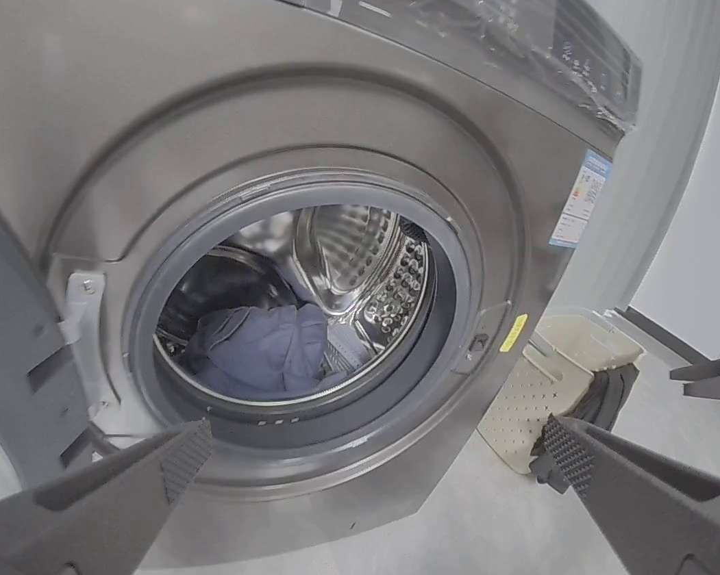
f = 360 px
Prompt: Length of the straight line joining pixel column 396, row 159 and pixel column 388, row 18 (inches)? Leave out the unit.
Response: 3.9

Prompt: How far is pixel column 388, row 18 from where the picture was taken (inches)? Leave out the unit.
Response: 6.9

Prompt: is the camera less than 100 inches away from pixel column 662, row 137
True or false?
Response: true

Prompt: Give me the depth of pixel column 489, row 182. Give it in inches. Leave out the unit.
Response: 11.3

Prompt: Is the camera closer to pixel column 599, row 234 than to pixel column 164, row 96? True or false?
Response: false

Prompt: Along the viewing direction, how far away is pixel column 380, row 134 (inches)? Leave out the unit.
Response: 9.1

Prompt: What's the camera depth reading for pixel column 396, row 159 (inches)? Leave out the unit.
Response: 9.7

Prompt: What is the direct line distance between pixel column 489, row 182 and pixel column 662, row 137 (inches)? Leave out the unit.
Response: 75.6

